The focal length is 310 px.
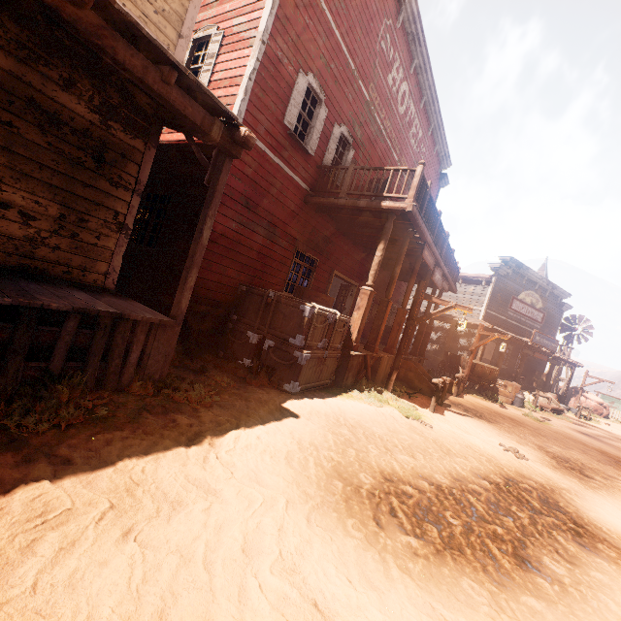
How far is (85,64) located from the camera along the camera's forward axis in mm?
4324

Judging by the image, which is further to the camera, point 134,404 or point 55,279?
point 55,279

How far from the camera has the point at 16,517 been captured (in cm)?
188

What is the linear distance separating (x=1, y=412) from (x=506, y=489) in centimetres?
639

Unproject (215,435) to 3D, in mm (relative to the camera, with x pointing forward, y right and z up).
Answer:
(3609, -1100, -1449)

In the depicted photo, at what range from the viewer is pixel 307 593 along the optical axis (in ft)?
6.57

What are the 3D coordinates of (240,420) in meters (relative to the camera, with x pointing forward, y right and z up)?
(4.22, -0.96, -1.50)

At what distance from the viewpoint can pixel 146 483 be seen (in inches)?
98.5

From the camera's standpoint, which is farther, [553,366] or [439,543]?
[553,366]

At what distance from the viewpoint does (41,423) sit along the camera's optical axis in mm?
2811

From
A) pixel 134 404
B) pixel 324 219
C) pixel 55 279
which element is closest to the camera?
pixel 134 404

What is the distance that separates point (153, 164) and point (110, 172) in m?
3.59

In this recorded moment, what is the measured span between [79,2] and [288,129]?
603cm

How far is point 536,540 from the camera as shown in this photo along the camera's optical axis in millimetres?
3537

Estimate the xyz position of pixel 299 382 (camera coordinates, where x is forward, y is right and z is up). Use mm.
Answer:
(6215, -223, -1447)

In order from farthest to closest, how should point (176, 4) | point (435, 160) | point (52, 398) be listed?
1. point (435, 160)
2. point (176, 4)
3. point (52, 398)

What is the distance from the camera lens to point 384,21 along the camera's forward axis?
33.3 feet

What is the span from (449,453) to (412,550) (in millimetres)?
3321

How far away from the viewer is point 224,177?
14.6 ft

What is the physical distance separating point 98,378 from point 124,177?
3262 mm

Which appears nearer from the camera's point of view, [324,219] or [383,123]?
[324,219]

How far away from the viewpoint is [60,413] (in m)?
2.80

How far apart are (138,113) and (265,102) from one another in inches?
124
